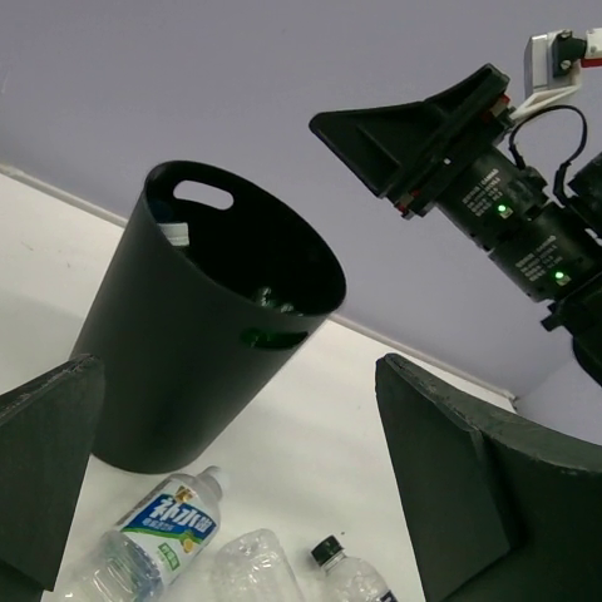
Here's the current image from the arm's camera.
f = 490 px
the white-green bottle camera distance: 0.377 meters
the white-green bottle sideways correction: 0.073 meters to the left
